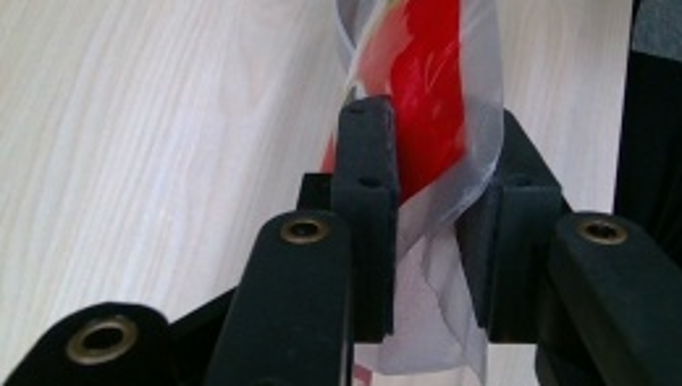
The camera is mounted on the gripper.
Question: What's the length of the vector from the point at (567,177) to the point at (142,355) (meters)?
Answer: 0.338 m

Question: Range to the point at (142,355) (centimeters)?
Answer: 6.2 cm

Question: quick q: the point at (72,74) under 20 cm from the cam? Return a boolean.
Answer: false

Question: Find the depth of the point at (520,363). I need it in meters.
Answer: 0.331 m

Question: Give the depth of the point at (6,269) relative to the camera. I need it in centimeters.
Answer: 36.1 cm

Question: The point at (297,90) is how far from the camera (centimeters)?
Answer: 38.0 cm

